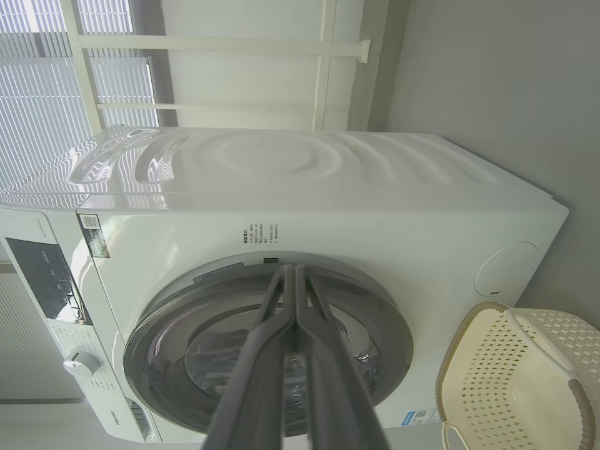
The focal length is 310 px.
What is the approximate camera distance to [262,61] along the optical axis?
1.246 meters

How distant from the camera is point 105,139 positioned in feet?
2.094

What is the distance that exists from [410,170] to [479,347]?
1.122 feet

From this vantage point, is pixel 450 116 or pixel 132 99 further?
pixel 132 99

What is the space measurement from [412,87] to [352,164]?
575mm

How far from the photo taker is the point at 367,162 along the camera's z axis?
60.1 cm

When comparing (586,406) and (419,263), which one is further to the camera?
(419,263)

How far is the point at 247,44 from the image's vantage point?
3.659 feet

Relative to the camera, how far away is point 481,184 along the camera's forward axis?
1.743ft

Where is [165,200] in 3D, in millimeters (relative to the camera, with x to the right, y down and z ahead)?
(-179, -33, 402)

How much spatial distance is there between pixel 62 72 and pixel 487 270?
5.400ft

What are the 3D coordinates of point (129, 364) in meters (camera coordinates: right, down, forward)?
(-0.264, 0.214, 0.440)

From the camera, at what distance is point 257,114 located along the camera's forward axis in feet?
4.398

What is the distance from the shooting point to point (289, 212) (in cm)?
40.3

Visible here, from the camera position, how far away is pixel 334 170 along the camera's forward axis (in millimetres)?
550

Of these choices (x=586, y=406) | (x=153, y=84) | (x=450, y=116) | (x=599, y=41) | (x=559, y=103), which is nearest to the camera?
(x=586, y=406)

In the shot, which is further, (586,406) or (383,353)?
(383,353)

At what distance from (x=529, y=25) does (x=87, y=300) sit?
2.872 feet

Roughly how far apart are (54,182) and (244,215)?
0.958 feet

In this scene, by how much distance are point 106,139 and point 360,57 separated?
0.939 meters

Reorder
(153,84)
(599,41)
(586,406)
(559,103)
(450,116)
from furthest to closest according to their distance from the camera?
(153,84) > (450,116) > (559,103) > (599,41) > (586,406)

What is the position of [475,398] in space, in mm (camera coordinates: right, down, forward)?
(341, 337, 579)

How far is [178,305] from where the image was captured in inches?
15.75
